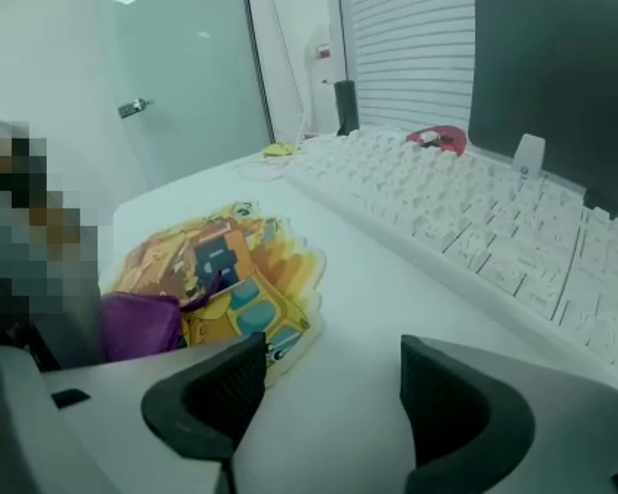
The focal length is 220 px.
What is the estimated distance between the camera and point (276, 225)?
214 mm

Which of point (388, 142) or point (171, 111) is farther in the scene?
point (171, 111)

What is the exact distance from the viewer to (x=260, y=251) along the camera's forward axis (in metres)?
0.19

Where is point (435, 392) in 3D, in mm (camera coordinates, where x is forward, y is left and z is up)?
(75, -51, -62)

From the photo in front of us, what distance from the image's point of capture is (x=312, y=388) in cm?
10.1

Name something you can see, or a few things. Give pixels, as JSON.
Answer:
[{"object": "cloth", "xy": [134, 325]}]

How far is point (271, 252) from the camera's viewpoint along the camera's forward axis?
0.18 m

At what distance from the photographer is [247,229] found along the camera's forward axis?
21.6 centimetres

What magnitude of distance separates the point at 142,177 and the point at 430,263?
5.611 ft

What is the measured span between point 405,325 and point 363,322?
0.080 feet

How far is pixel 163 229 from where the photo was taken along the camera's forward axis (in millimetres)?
248

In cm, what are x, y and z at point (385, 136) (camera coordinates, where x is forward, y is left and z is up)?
(25.0, -9.7, 14.2)

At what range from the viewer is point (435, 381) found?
0.250 ft

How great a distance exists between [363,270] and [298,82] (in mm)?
1869

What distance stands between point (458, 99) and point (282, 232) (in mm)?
395

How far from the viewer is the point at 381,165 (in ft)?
0.67

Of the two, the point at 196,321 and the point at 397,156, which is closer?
the point at 196,321

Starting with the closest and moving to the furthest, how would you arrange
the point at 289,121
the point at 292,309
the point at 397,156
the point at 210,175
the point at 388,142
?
1. the point at 292,309
2. the point at 397,156
3. the point at 388,142
4. the point at 210,175
5. the point at 289,121
